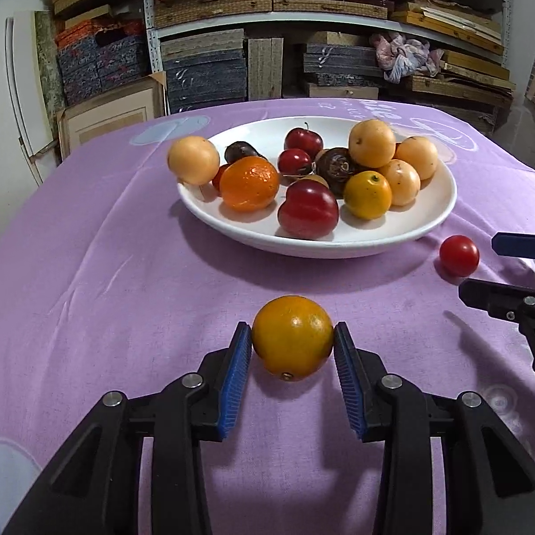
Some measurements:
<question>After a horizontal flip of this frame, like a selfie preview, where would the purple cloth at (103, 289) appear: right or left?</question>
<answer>right</answer>
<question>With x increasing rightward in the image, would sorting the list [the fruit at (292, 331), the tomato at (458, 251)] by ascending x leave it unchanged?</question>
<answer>yes</answer>
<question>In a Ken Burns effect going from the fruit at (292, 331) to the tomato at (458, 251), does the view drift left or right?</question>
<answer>right</answer>
